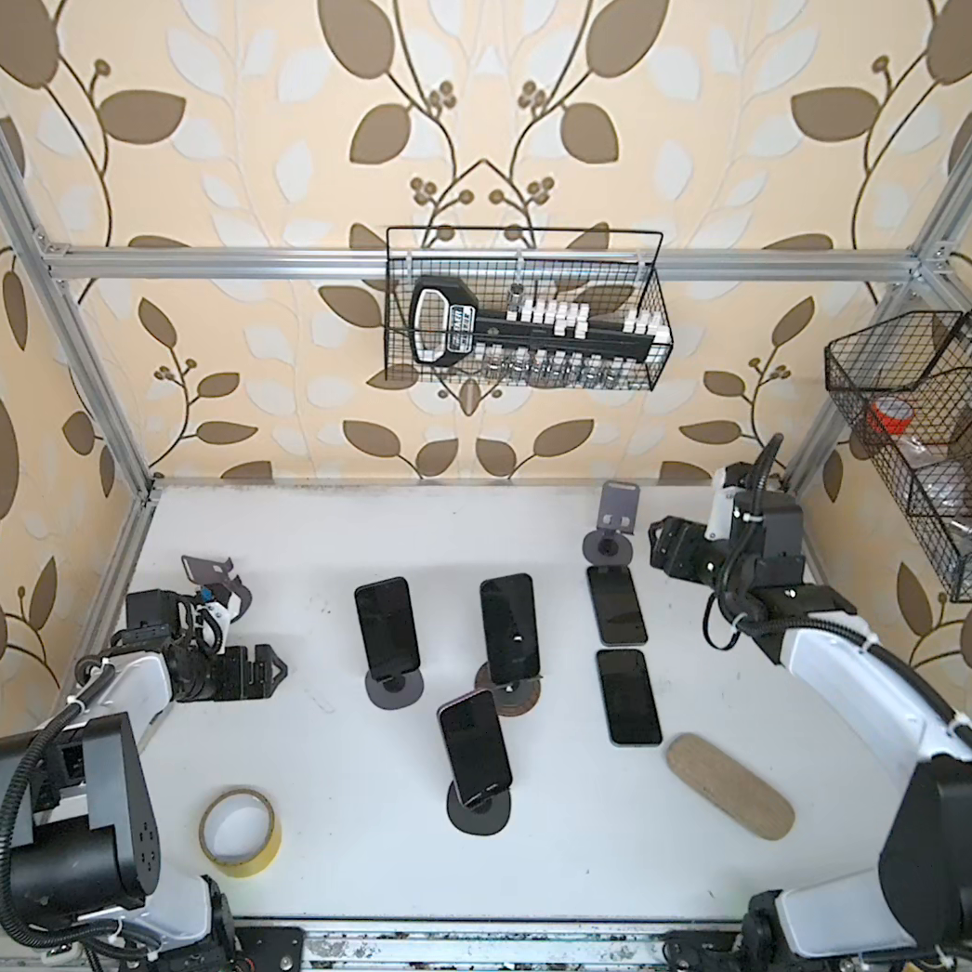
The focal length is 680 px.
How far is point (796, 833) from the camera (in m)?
0.834
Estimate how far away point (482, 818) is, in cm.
85.9
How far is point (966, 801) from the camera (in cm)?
42.9
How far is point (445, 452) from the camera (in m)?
1.211
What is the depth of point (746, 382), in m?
1.096
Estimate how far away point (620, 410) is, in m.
1.141
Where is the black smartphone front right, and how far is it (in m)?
(618, 608), 1.058 m
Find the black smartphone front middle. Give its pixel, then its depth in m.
(474, 740), 0.789 m
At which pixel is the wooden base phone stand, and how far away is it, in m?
(516, 699), 0.964 m
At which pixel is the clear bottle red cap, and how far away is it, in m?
(924, 463), 0.708 m
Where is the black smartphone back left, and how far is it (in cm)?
(392, 630), 91.1 cm
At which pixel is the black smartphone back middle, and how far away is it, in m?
(505, 600), 0.880 m
